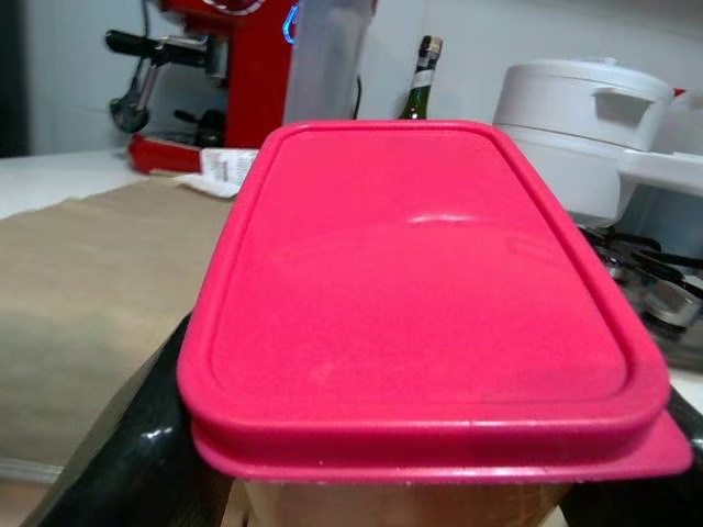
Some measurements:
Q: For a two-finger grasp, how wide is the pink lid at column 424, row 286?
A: Close to 6.1 centimeters.
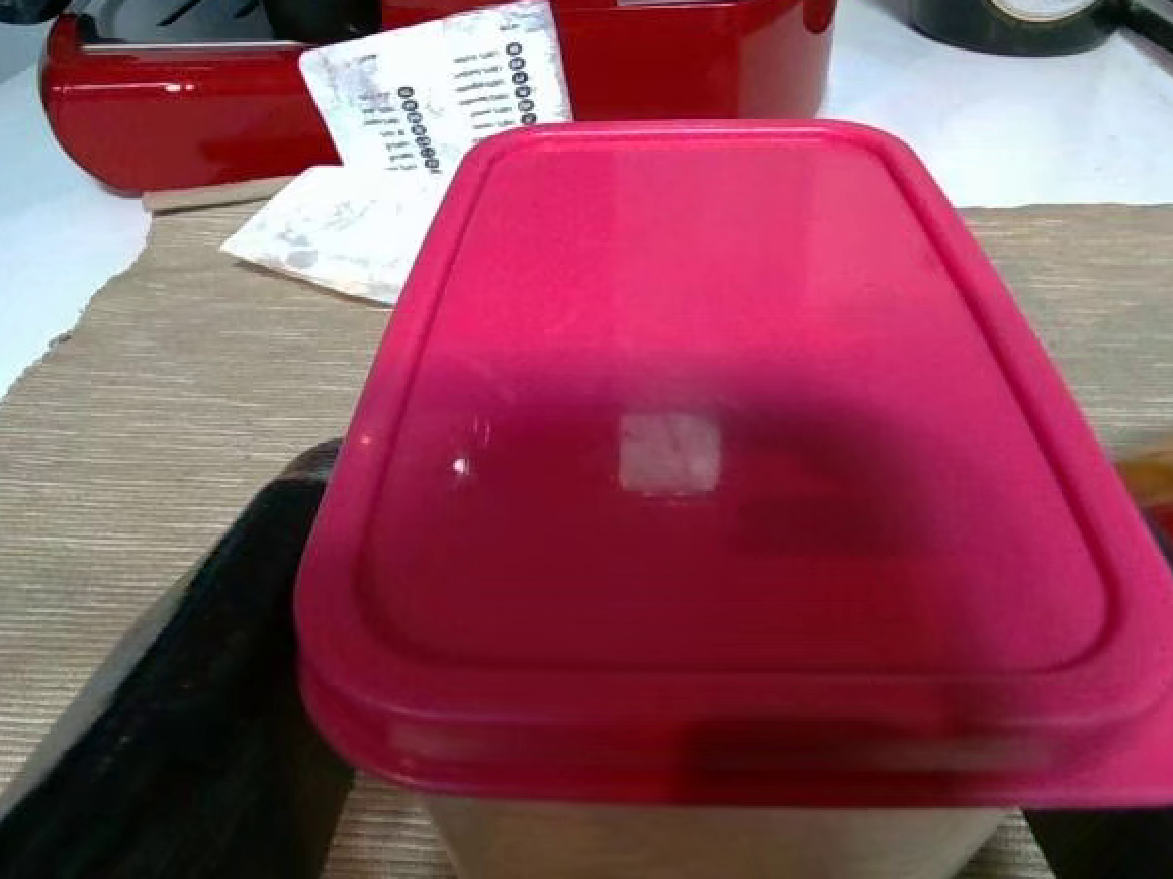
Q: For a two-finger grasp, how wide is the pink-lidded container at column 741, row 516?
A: Close to 6.1 centimeters.
